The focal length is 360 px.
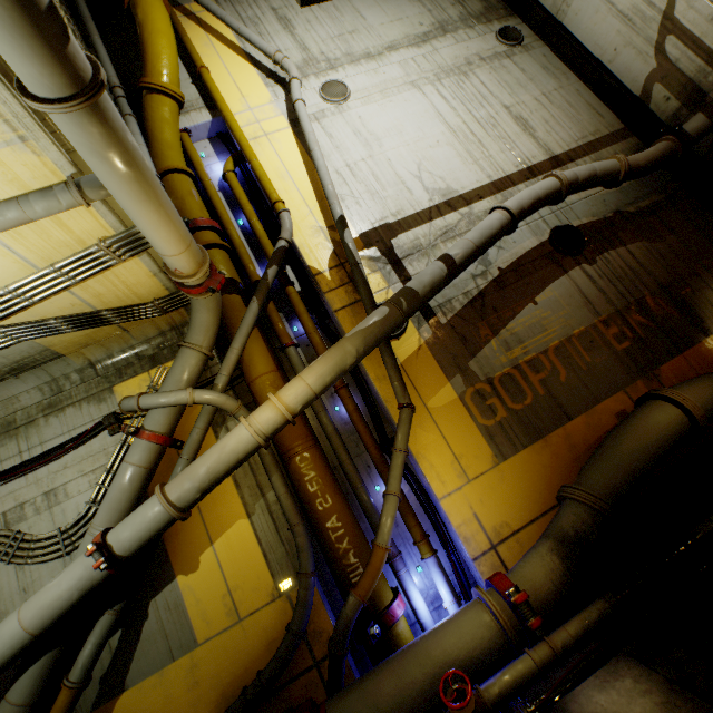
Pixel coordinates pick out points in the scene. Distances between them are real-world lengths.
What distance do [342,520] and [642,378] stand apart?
651cm

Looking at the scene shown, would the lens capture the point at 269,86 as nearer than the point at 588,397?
No

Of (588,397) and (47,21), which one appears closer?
(47,21)

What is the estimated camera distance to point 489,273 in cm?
776

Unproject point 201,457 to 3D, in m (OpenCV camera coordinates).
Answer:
(-2.24, 1.46, 5.15)

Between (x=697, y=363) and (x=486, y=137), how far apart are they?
704 centimetres

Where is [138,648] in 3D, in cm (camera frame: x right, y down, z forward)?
(-324, 435, 530)

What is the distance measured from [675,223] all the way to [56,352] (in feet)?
43.7

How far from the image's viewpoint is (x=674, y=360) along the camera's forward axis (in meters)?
7.32

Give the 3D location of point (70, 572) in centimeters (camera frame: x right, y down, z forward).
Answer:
(-365, 275, 455)

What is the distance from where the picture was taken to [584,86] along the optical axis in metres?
9.90

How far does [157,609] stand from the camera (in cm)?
547

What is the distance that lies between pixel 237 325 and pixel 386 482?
3.98 m

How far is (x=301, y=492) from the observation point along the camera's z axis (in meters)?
5.96

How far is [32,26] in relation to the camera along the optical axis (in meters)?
2.37

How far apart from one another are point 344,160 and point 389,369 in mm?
5406

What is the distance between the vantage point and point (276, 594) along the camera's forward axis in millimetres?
5621

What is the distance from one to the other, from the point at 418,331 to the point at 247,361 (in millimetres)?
3372

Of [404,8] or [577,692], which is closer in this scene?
[577,692]

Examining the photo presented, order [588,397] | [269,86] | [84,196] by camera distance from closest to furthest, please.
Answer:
[84,196] → [588,397] → [269,86]

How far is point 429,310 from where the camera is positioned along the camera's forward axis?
7.39 m

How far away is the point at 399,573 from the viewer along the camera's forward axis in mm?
5844

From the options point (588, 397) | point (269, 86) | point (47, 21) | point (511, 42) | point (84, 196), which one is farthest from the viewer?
point (511, 42)
